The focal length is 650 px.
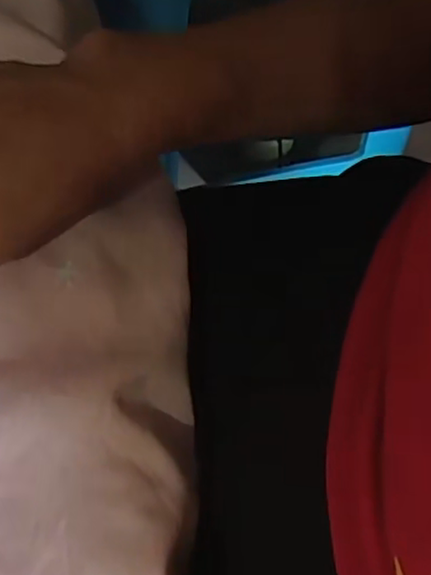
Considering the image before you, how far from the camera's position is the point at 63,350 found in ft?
0.88

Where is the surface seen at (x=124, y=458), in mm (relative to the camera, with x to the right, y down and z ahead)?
(-37, 69, 258)

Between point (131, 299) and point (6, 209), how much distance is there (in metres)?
0.07

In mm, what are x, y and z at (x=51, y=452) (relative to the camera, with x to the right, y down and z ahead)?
(-67, 67, 257)

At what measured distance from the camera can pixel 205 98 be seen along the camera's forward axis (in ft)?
0.87

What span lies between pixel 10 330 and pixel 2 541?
0.09 meters

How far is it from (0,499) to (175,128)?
6.53 inches

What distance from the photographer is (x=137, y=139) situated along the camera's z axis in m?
0.26

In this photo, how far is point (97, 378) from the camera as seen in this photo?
26.3 cm

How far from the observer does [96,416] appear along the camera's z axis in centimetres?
25.9

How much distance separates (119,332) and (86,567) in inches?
3.73

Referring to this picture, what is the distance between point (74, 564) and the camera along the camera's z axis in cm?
24.7

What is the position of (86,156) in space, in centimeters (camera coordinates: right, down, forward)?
(-5.1, -5.1, 24.9)

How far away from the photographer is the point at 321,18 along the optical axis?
0.29m

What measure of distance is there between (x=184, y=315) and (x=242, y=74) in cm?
10.5

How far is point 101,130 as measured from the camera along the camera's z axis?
0.25 meters

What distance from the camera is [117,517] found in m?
0.25
